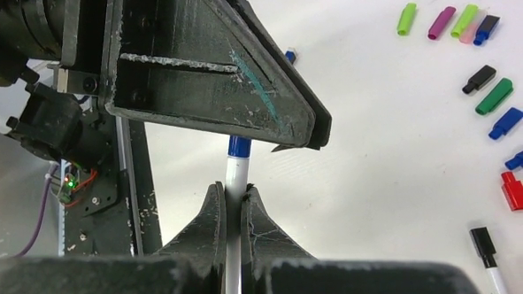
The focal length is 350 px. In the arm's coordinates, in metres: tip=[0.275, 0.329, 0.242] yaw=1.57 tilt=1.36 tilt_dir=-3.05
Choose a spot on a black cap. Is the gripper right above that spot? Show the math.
Black cap: at (480, 235)
Spot straight below the gripper: (235, 192)
Gap right in the image ≈ 0.137 m
Gap up in the image ≈ 0.013 m, after correcting for the viewing angle (in raw pixels, the point is below the landing spot)
Image right, in the arm's axes = (cos(yaw), sin(yaw)) = (cos(1.57), sin(1.57)) = (0.001, 1.000)
Image up, in the arm's axes = (-sin(yaw), cos(yaw)) = (-1.000, 0.001)
Move = gap right * image right + gap up * image up = 0.137 * (0.001, 1.000) + 0.013 * (-1.000, 0.001) = (-0.013, 0.137) m
Target = tip + move = (0.275, 0.329) + (-0.013, 0.137) = (0.262, 0.466) m
Distance to move = sqrt((-0.013)^2 + 0.137^2) = 0.138 m
Lined up (within 0.02 m)? 0.138 >= 0.02, so no
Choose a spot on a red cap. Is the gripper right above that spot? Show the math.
Red cap: at (511, 188)
Spot straight below the gripper: (235, 192)
Gap right in the image ≈ 0.171 m
Gap up in the image ≈ 0.053 m
Image right, in the arm's axes = (cos(yaw), sin(yaw)) = (cos(1.57), sin(1.57)) = (0.001, 1.000)
Image up, in the arm's axes = (-sin(yaw), cos(yaw)) = (-1.000, 0.001)
Move = gap right * image right + gap up * image up = 0.171 * (0.001, 1.000) + 0.053 * (-1.000, 0.001) = (-0.053, 0.171) m
Target = tip + move = (0.275, 0.329) + (-0.053, 0.171) = (0.222, 0.500) m
Distance to move = sqrt((-0.053)^2 + 0.171^2) = 0.179 m
Lined up (within 0.02 m)? 0.179 >= 0.02, so no
